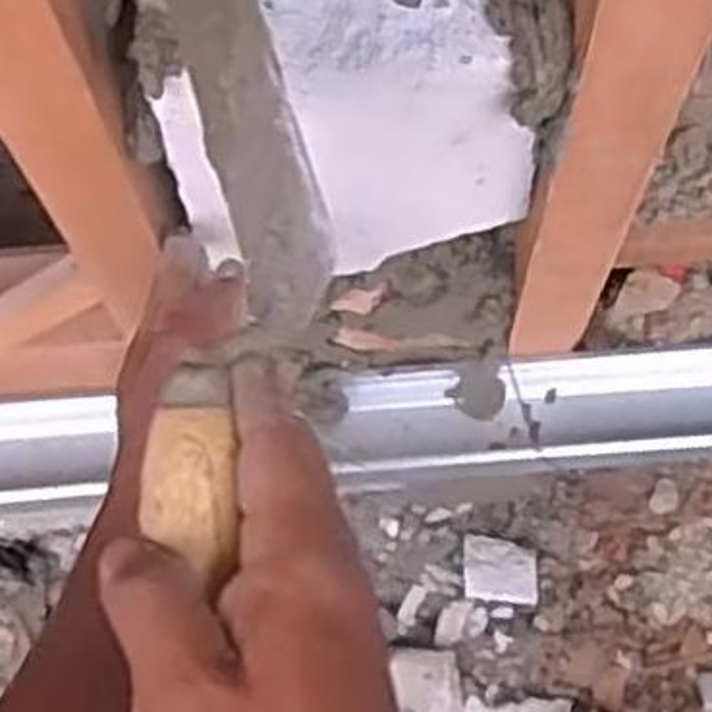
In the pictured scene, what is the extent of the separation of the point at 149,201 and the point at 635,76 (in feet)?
0.807

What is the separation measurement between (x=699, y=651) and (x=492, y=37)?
908mm

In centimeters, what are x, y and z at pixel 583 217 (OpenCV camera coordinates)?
(11.6, -7.1, 61.1)

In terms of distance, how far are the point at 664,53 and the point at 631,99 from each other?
33 mm

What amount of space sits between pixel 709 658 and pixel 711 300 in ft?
1.243

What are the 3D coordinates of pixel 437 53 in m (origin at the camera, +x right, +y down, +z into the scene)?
(0.034, -0.127, 0.500)

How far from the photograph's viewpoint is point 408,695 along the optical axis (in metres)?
1.245

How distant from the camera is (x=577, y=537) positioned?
129.4 centimetres

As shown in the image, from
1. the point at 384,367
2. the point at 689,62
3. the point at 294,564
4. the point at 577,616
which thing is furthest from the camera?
the point at 577,616

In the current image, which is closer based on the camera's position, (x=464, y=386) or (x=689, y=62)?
(x=689, y=62)

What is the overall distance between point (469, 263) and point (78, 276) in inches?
8.98

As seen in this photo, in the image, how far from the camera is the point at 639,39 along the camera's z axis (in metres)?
0.463

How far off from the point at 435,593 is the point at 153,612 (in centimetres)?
97.6

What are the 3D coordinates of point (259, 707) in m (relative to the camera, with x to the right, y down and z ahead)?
(-0.024, 0.089, 0.330)

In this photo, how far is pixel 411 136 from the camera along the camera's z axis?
56.3cm

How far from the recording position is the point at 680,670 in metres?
1.250

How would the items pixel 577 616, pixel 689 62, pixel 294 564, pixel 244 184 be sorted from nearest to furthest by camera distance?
pixel 294 564, pixel 244 184, pixel 689 62, pixel 577 616

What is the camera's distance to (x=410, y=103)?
528mm

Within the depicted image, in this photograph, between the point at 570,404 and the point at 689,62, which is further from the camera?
the point at 570,404

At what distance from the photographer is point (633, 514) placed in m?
1.295

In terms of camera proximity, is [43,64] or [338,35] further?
[338,35]

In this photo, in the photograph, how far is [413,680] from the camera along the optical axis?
4.116ft

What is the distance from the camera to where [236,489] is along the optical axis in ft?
1.216
